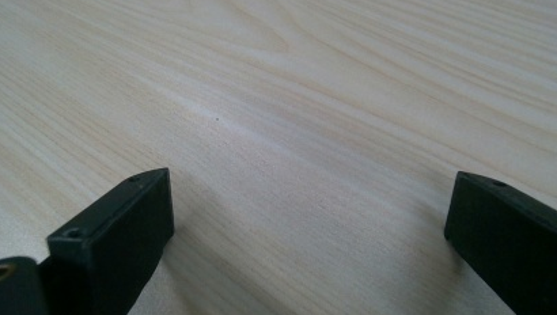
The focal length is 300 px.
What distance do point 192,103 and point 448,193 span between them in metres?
0.105

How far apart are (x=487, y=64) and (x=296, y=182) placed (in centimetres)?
10.6

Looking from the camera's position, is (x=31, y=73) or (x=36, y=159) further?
(x=31, y=73)

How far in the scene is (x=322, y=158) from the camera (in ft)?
0.364

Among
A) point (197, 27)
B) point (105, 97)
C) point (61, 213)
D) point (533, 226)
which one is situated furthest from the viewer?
point (197, 27)

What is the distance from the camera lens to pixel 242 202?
0.103 m

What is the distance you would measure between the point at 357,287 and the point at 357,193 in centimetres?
3.1

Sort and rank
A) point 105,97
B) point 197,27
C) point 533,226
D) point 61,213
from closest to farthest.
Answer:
point 533,226 < point 61,213 < point 105,97 < point 197,27

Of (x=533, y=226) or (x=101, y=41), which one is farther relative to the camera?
(x=101, y=41)

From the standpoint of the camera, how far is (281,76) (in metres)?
0.130

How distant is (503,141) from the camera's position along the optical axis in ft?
0.375

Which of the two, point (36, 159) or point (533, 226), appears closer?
point (533, 226)

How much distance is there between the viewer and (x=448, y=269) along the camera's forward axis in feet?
0.303

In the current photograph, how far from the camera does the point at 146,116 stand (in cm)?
12.0

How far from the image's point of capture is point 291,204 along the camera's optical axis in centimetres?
10.2

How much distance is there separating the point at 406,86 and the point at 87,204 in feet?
0.436

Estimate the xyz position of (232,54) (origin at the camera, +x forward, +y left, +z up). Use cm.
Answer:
(13.6, 2.1, 4.7)

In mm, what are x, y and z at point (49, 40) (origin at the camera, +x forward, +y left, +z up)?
(141, 110, 56)

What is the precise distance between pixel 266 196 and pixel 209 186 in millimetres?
21

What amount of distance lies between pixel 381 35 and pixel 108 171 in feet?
0.438

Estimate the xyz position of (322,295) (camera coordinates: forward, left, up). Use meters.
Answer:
(0.089, -0.013, -0.042)

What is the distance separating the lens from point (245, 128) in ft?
0.384

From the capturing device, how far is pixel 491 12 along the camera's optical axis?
0.493 feet
